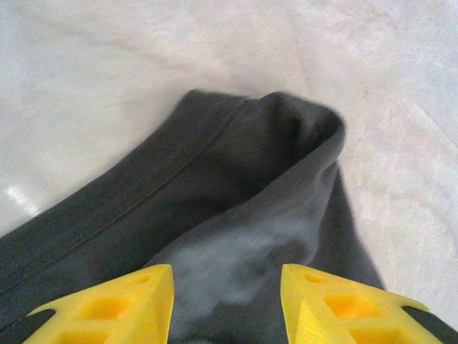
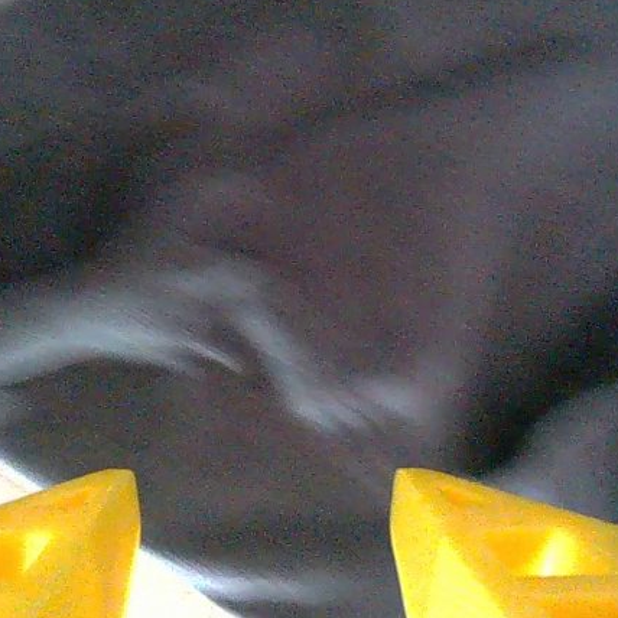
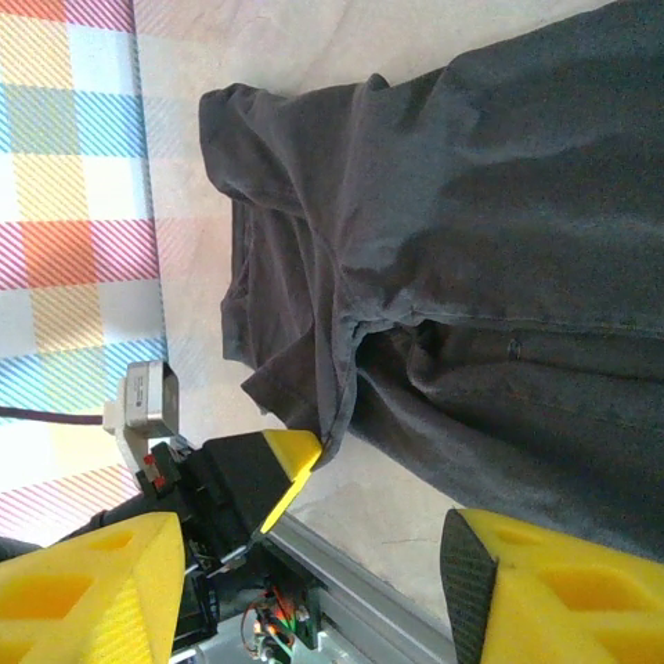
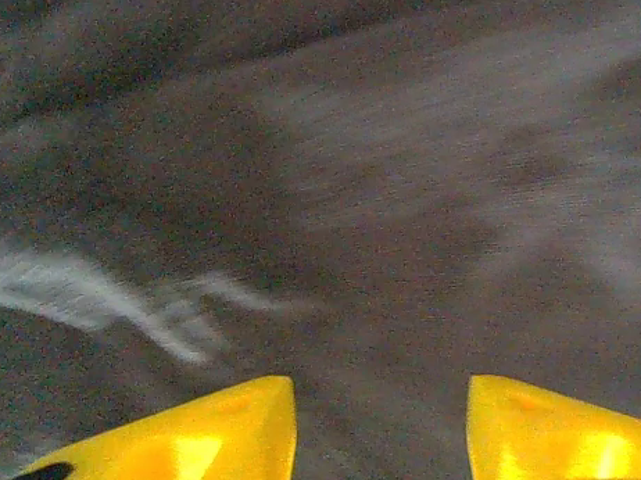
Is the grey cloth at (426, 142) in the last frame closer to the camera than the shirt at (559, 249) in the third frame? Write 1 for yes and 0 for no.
1

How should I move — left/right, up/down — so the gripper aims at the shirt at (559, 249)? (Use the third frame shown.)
Right: 4.1 inches; up: 0.2 inches

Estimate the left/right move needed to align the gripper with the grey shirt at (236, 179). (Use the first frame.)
Right: 0.2 inches

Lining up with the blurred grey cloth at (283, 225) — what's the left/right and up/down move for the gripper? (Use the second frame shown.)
Right: 0.2 inches; up: 1.2 inches

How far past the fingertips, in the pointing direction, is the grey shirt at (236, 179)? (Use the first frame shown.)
About 2.6 inches

